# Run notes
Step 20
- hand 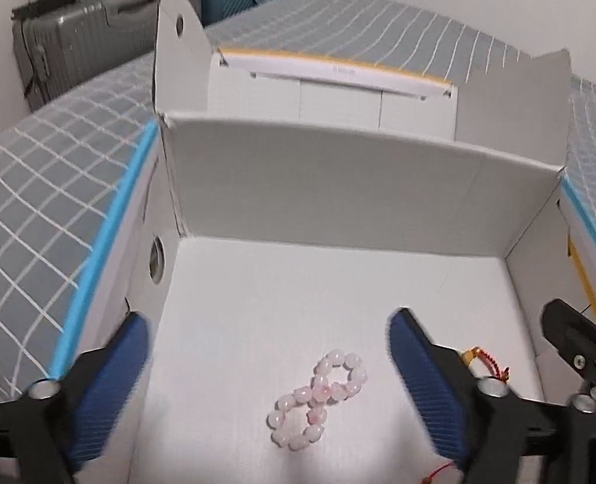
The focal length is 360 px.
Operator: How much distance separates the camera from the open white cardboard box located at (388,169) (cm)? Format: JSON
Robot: {"estimate_cm": 25.4}
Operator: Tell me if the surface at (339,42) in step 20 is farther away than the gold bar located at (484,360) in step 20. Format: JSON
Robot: {"estimate": true}
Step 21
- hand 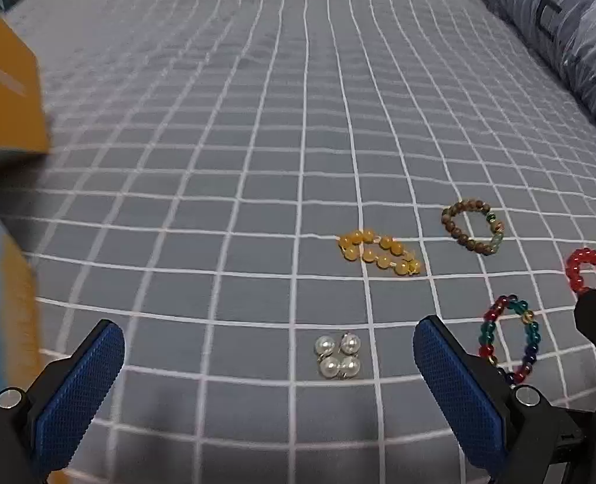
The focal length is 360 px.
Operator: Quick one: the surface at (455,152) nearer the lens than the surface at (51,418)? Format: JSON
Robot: {"estimate": false}
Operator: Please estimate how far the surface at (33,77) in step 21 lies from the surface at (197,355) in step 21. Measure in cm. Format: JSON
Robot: {"estimate_cm": 33.4}
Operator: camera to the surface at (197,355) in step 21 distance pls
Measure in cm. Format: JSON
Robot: {"estimate_cm": 19.8}
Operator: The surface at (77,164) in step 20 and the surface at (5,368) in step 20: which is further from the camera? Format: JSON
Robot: {"estimate": "surface at (77,164) in step 20"}
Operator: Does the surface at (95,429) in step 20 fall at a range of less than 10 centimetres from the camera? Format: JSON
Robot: {"estimate": true}
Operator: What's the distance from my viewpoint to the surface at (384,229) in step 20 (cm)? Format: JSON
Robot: {"estimate_cm": 30.2}
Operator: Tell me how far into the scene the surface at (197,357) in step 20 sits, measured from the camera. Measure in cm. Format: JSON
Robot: {"estimate_cm": 23.8}
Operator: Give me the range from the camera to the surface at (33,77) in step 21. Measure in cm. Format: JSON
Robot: {"estimate_cm": 27.4}
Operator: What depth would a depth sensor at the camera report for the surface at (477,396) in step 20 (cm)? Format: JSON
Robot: {"estimate_cm": 7.1}
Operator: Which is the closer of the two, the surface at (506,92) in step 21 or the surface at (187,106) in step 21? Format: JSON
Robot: {"estimate": "surface at (187,106) in step 21"}
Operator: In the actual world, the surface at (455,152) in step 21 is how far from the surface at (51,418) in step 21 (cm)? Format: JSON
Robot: {"estimate_cm": 40.5}
